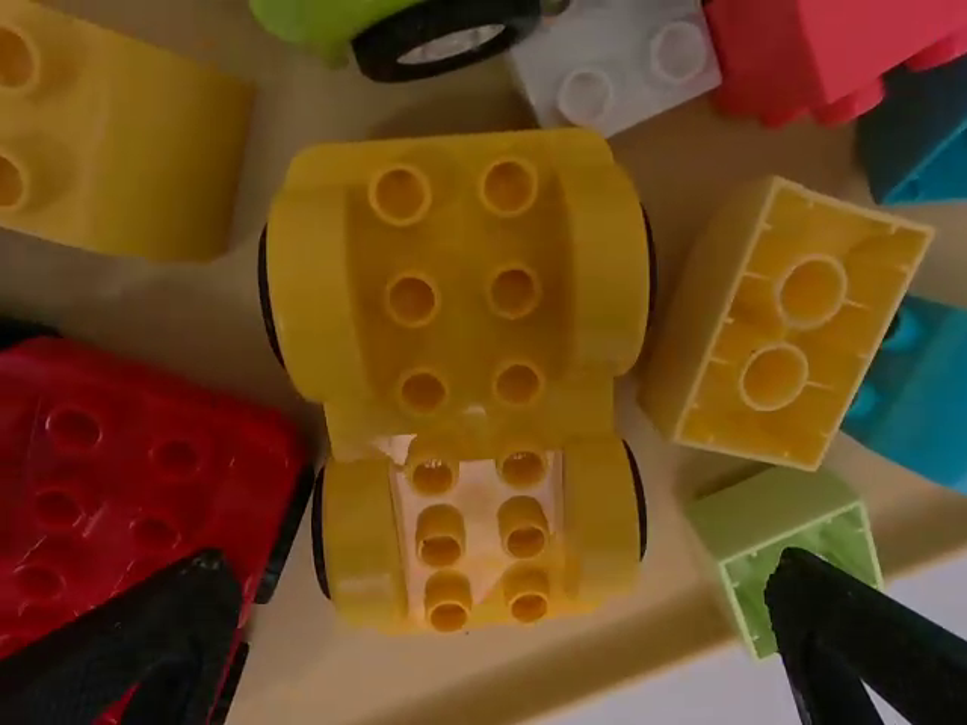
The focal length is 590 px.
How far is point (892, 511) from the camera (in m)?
0.145
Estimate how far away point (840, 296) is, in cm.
10.3
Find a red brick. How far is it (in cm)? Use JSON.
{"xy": [830, 55], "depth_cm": 8.0}
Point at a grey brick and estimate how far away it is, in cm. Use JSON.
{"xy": [620, 61], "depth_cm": 9.7}
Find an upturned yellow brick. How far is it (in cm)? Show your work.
Position in the image: (786, 320)
Opposite edges: (728, 454), (830, 198)
Size in pixels = √((830 - 728)² + (454 - 198)²) = 276 px
True size ≈ 4.7 cm
Distance from the camera = focal length × true size / size in pixels = 590 × 4.7 / 276 = 10.0 cm
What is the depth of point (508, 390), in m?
0.099
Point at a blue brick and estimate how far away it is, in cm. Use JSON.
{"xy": [923, 393], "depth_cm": 11.6}
